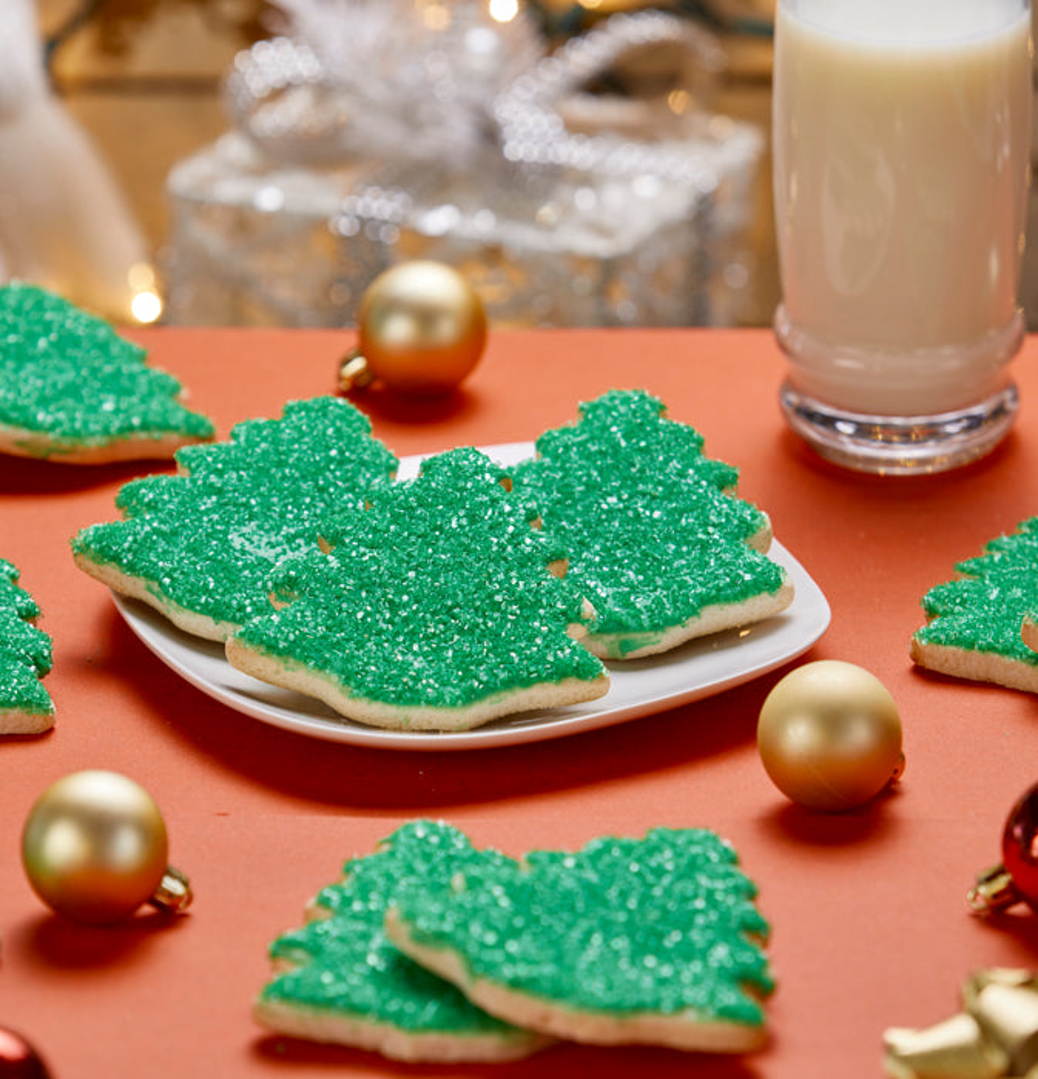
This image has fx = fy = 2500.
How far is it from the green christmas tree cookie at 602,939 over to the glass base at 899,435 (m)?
Looks like 0.246m.
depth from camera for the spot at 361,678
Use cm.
That's 55.7cm.
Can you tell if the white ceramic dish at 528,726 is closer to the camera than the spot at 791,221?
Yes
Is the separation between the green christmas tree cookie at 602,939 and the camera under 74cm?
Yes
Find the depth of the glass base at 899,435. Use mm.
I'd estimate 686mm.
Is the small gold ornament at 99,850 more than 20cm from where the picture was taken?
Yes
